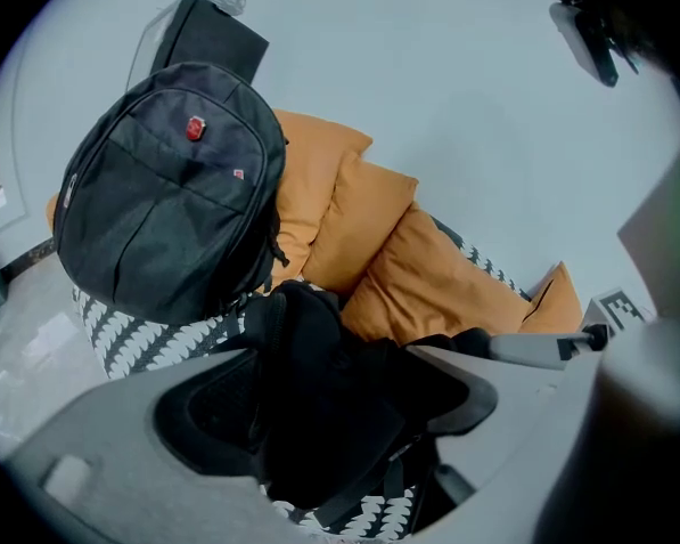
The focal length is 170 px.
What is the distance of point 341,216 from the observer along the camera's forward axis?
400mm

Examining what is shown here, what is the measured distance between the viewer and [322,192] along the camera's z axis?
40.2 cm

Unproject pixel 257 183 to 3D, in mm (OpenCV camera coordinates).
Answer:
(-106, -115, 195)

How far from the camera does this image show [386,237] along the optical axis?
0.42m

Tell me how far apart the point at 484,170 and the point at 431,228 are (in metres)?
0.31

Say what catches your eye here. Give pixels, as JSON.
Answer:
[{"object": "dark flat box", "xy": [215, 41]}, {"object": "plain light wall", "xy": [463, 102]}]

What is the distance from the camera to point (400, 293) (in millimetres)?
382

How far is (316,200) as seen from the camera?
0.41 m

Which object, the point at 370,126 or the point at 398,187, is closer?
the point at 398,187

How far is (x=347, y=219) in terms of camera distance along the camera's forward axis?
1.303 feet

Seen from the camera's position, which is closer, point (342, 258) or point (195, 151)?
point (195, 151)

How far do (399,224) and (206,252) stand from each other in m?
0.41

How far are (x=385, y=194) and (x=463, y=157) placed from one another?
314 mm

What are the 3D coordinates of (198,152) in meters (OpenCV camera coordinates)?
(-0.176, -0.148, 0.149)

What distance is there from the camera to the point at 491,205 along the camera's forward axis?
429mm

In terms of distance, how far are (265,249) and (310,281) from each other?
0.17 metres

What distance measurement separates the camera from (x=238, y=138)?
0.17 m

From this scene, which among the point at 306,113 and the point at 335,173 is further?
the point at 306,113
